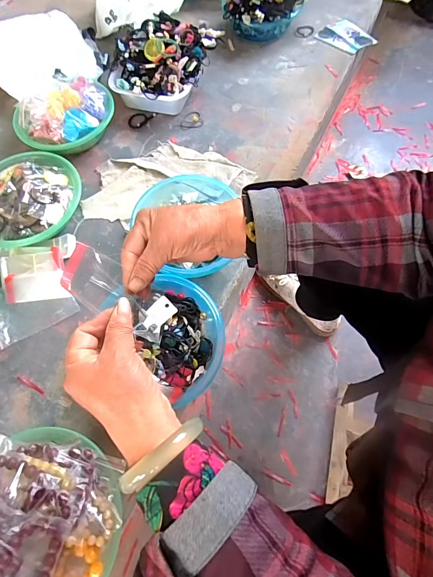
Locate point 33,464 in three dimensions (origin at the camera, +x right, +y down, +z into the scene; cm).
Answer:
(-24.2, 22.9, 44.3)

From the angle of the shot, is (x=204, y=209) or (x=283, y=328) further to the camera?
(x=283, y=328)

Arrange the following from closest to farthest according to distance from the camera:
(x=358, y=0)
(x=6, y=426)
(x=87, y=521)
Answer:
(x=87, y=521)
(x=6, y=426)
(x=358, y=0)

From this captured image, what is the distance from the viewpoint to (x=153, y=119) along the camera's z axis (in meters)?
0.835

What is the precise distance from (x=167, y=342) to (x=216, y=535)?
1.194 feet

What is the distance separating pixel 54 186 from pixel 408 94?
46.93 inches

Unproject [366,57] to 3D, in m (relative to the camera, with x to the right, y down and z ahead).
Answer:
(0.540, -0.842, 1.179)

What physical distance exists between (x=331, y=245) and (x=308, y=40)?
96.2cm

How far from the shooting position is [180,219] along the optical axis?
310mm

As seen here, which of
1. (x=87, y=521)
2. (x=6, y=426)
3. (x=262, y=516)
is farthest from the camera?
(x=6, y=426)

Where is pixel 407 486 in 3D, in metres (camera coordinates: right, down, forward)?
(0.121, 0.125, 0.231)

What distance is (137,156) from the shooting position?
80.5cm

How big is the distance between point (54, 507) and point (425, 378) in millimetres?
445

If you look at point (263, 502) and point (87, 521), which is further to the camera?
point (87, 521)

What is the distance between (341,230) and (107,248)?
0.520 meters

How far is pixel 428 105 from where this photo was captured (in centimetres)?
110.7

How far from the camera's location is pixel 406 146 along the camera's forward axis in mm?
1050

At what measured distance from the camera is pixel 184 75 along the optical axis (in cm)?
77.3

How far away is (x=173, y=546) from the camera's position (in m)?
0.230

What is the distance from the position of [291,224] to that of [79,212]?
1.884ft

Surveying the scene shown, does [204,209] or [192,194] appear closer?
[204,209]

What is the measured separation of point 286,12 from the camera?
34.31 inches

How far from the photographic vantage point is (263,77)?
90.3cm
